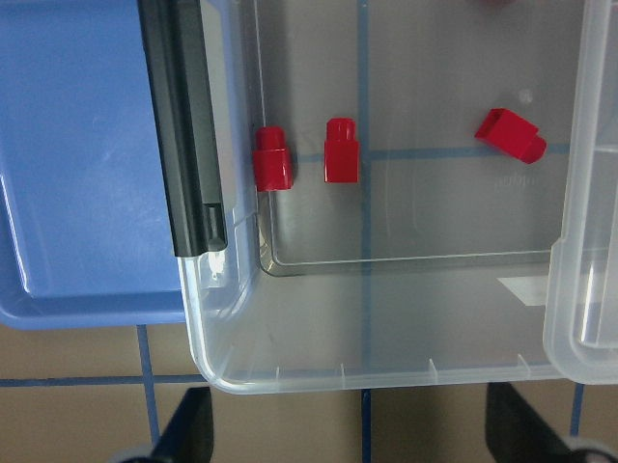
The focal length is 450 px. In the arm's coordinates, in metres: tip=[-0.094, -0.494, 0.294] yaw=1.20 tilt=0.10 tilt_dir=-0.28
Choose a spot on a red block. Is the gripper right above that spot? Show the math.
Red block: pixel (505, 130)
Spot straight below the gripper: (322, 228)
Offset right in the image ~ 0.161 m
Offset up in the image ~ 0.091 m
Image right, in the arm's axes = (cos(yaw), sin(yaw)) = (cos(1.20), sin(1.20)) = (0.362, 0.932)
Image up, in the arm's axes = (-sin(yaw), cos(yaw)) = (-0.932, 0.362)
Move = offset right * image right + offset up * image up = 0.161 * (0.362, 0.932) + 0.091 * (-0.932, 0.362) = (-0.027, 0.183) m
Goal = tip + move = (-0.094, -0.494) + (-0.027, 0.183) = (-0.121, -0.311) m
Distance to move = sqrt((-0.027)**2 + 0.183**2) = 0.185 m
Lined up (within 0.02 m)? 0.185 >= 0.02, so no
